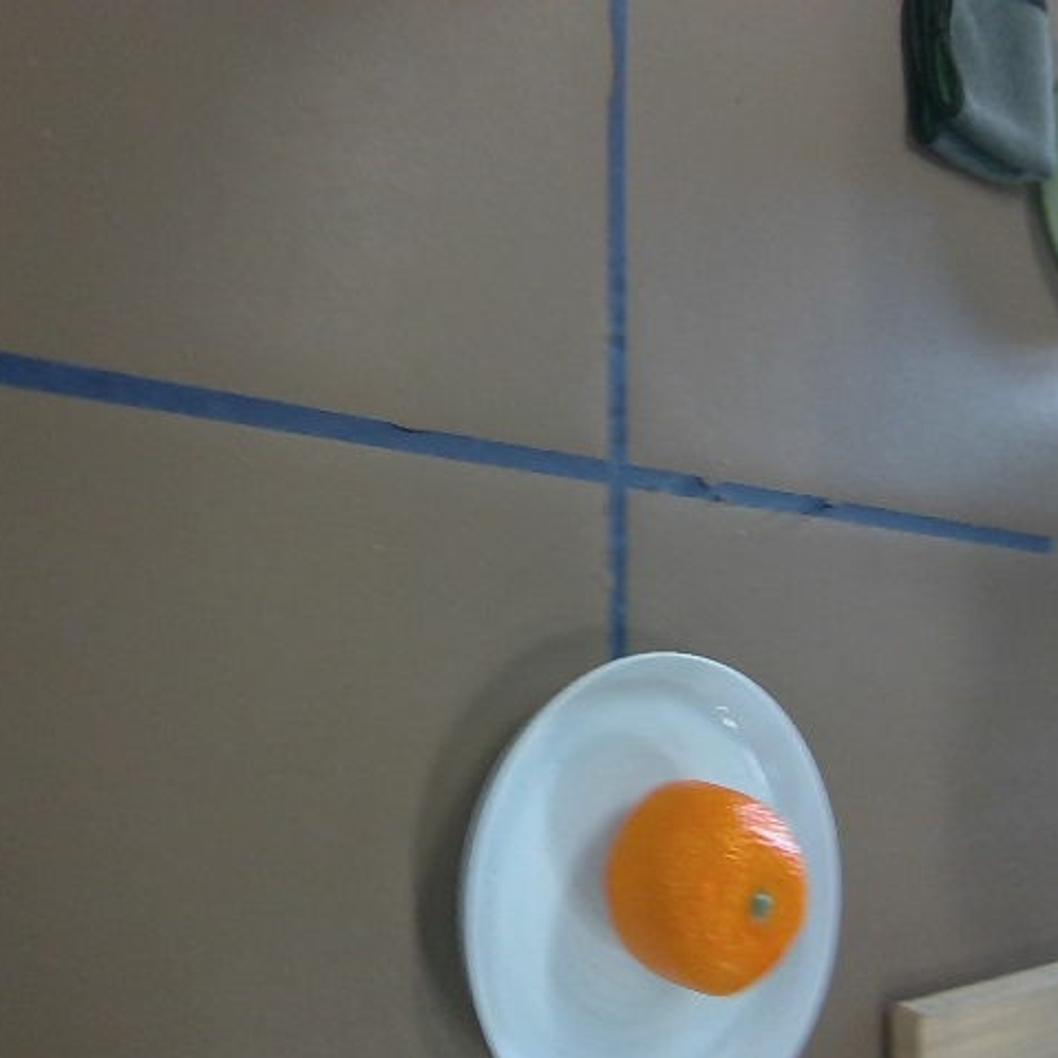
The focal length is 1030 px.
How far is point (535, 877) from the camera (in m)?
0.387
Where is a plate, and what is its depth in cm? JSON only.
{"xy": [559, 992], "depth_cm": 38.8}
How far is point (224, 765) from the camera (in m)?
0.331
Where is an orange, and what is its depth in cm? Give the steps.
Position in the image: (707, 884)
Edges: (613, 850), (800, 924)
Apparent span = √((800 - 613)² + (924 - 850)²) = 201 px
True span ≈ 7.3 cm
Distance = focal length × true span / apparent span = 1030 × 7.3 / 201 = 37.4 cm
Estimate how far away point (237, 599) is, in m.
0.338
